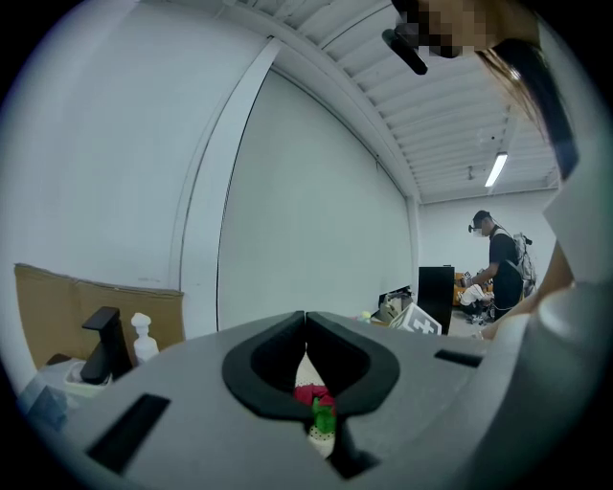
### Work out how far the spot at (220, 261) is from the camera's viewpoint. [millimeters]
approx. 543 millimeters

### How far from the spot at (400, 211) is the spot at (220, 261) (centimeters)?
approx. 321.6 centimeters

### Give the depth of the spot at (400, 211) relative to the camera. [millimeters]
approx. 2653 millimeters

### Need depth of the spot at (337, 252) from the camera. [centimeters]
approx. 107.3 centimeters

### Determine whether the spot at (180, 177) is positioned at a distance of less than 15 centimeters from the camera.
nope

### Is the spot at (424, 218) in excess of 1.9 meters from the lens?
yep

